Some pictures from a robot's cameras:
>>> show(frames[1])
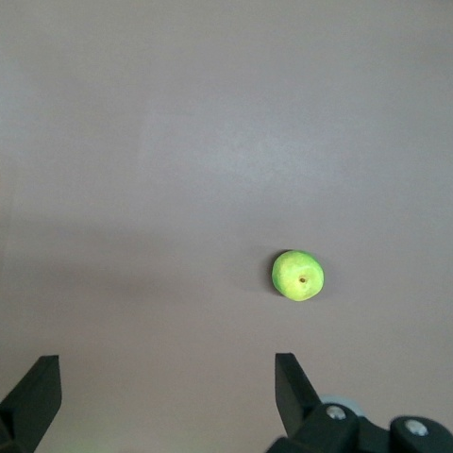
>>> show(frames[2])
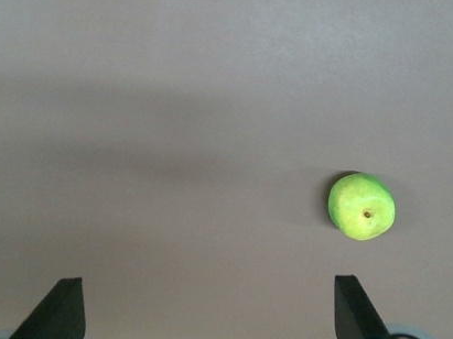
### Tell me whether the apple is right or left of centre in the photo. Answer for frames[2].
right

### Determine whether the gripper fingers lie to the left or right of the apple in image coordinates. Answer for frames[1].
left

